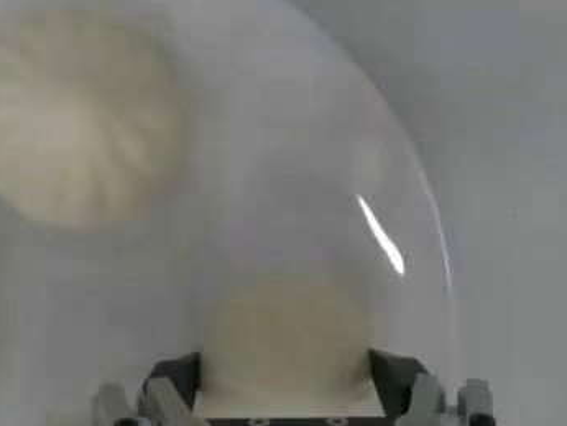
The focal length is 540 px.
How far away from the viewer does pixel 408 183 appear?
0.24m

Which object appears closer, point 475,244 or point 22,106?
point 22,106

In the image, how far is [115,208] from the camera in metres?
0.22

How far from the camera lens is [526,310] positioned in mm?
299

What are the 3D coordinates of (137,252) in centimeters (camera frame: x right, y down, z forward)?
(-6.1, 1.6, 22.1)

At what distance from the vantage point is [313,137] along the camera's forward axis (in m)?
0.24

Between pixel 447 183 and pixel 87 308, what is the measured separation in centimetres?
18.5

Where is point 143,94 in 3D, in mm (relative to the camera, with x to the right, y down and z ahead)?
(-57, -47, 219)

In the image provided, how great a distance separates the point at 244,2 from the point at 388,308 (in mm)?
146

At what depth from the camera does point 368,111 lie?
0.776 feet

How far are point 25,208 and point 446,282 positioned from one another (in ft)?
0.59

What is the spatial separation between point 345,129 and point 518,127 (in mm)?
119

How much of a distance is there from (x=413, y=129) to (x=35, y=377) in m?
0.21

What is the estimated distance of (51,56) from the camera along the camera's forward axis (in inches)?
8.04

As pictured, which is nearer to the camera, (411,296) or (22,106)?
(22,106)

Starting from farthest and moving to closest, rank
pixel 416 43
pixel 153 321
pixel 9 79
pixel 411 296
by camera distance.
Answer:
pixel 416 43 > pixel 411 296 > pixel 153 321 > pixel 9 79

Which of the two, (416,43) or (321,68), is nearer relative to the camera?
(321,68)

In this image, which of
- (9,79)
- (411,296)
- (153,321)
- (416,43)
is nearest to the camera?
(9,79)

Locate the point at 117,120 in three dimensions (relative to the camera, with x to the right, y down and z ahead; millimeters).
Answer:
(-66, -36, 214)

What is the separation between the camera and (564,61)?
316mm

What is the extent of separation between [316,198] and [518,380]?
0.518 feet

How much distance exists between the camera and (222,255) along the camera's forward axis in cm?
23.4

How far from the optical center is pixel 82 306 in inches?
8.36
